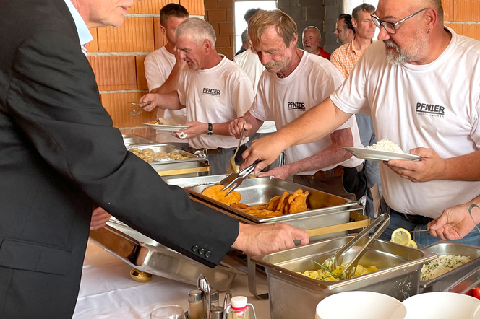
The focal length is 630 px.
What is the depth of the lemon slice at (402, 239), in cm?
167.1
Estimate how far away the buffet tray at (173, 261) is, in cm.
162.3
